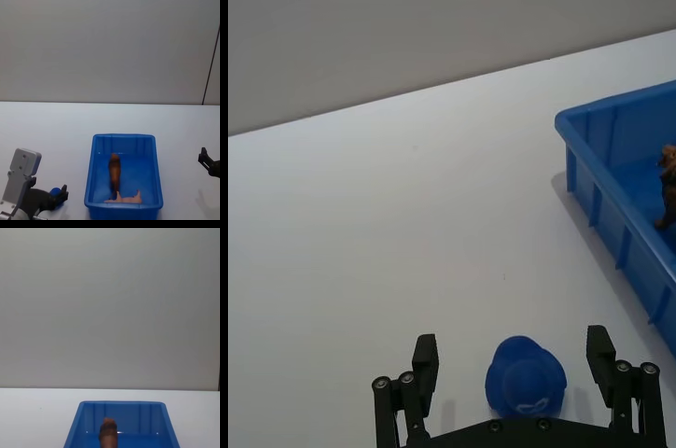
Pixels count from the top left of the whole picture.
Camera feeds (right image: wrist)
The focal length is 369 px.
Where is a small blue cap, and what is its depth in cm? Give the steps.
Location: (525, 376)
Endpoints: (485, 376), (565, 376)
Span in the image = 565 - 485 = 80 px
Actual span ~ 4.4 cm
Distance from the camera = focal length * actual span / span in the image = 369 * 4.4 / 80 = 20.3 cm
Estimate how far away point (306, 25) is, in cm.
42.9
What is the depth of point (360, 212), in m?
0.341
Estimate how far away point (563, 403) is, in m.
0.218
